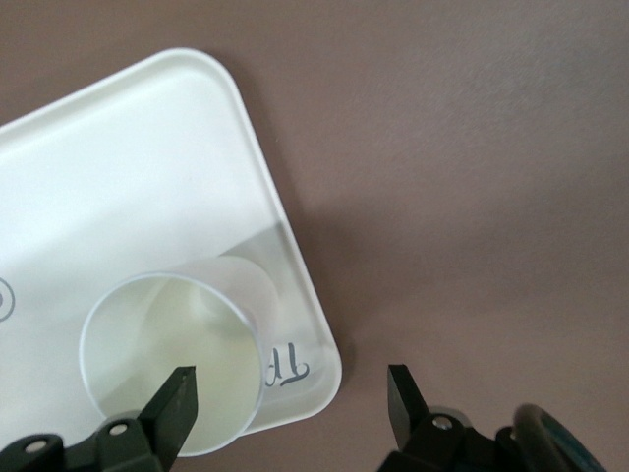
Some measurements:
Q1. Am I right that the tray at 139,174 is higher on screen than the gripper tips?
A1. Yep.

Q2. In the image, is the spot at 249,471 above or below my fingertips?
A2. Below.

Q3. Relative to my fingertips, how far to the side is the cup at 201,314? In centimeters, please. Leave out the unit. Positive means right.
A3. -6

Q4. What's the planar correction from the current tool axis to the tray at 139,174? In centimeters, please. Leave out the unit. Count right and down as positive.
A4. (-9, -9)

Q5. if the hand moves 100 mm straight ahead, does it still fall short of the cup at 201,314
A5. Nope.

